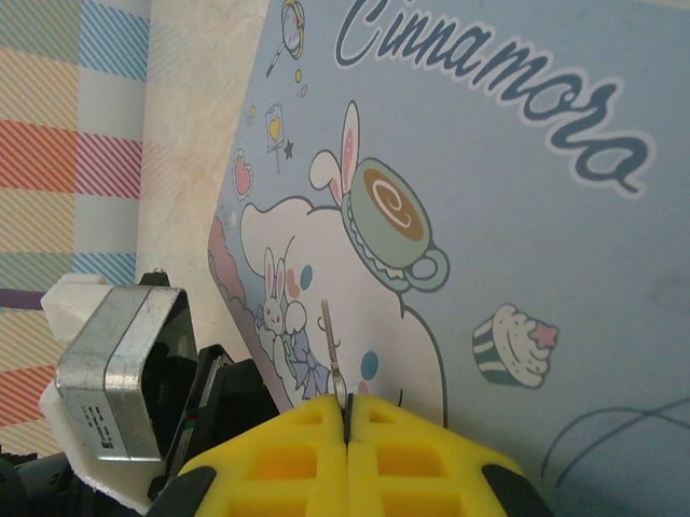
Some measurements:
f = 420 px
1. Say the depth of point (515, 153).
The scene depth at point (515, 153) is 0.072 m.
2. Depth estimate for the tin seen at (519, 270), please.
The distance between the lens and the tin seen at (519, 270) is 0.072 m.
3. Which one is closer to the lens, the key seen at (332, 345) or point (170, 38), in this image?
Looking at the key seen at (332, 345) and point (170, 38), what sits nearer the lens is the key seen at (332, 345).
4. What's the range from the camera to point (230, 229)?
From where the picture was taken, point (230, 229) is about 0.169 m away.
